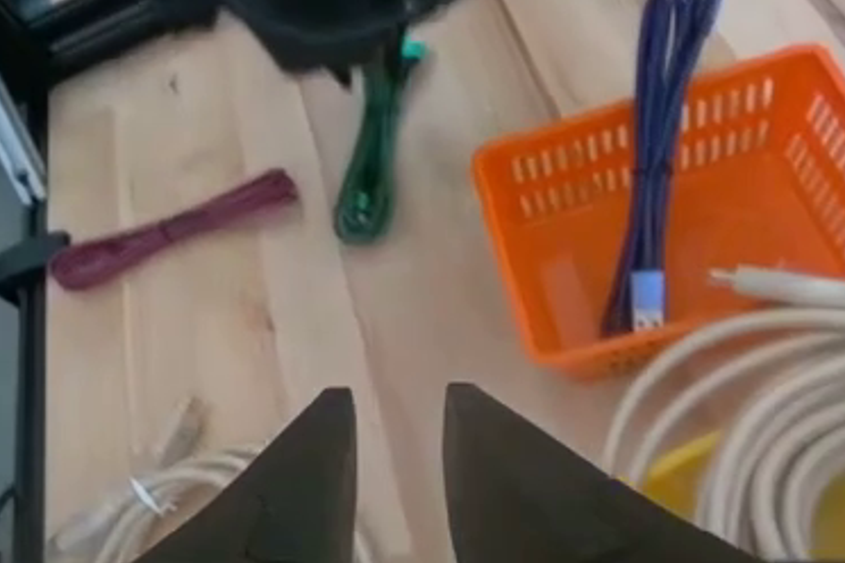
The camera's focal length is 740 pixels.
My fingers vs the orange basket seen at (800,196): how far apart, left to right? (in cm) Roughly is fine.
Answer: 20 cm to the right, approximately.
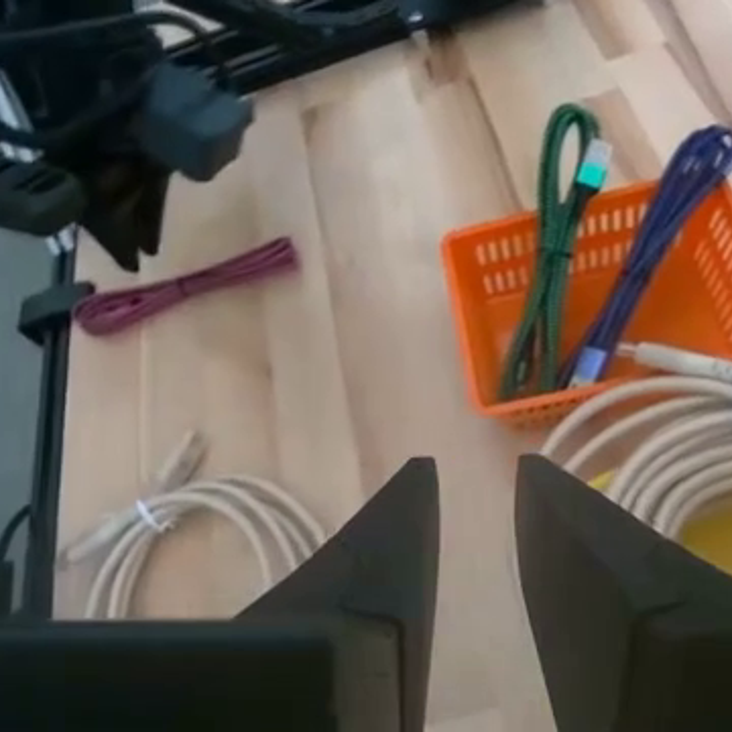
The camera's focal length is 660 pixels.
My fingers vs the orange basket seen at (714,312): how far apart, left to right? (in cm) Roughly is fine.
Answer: 15 cm to the right, approximately.
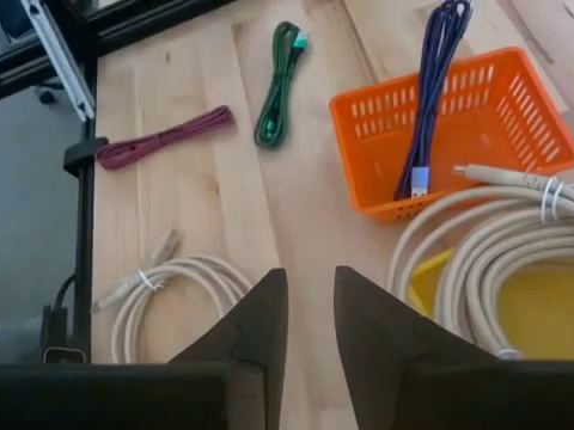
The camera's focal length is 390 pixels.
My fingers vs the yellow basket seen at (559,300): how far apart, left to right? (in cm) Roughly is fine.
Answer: 19 cm to the right, approximately.
